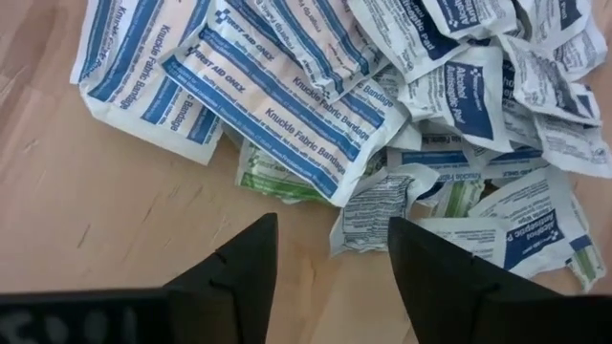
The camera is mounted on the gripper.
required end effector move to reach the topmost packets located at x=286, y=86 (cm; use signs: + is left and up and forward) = [+1.9, +4.7, +2.8]
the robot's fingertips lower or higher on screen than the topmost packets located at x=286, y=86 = lower
